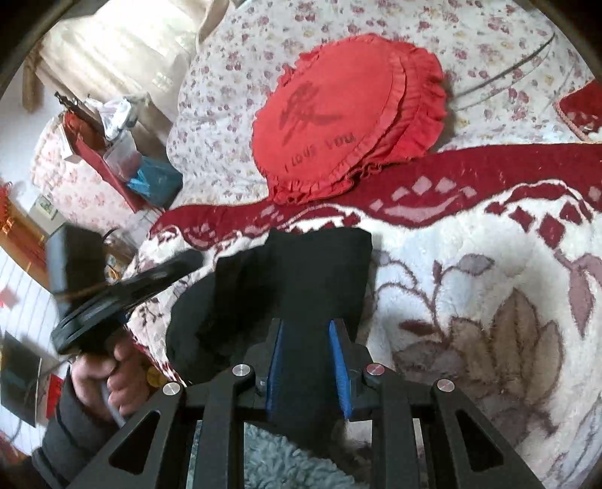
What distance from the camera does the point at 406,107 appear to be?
0.820ft

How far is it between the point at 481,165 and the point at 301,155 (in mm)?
260

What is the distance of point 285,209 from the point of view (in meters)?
0.373

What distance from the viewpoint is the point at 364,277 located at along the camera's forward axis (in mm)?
191

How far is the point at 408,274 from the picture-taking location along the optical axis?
17.7 centimetres

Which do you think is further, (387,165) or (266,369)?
(387,165)

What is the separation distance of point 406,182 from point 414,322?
16.7 centimetres

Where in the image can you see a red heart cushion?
[349, 127]

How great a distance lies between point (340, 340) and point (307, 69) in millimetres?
466

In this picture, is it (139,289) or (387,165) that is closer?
(139,289)

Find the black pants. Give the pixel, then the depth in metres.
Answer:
(301, 278), 0.208 metres

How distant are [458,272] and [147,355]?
633 millimetres

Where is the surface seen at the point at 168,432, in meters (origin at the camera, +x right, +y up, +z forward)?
(-0.039, -0.048, 0.046)

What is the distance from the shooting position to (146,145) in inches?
38.93

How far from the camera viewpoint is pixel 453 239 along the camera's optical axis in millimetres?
162

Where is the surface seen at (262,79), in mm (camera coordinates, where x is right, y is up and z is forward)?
(-107, 495, 458)

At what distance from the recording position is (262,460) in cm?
13.4

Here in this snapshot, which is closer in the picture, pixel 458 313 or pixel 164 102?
pixel 458 313

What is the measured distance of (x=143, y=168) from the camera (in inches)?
32.17
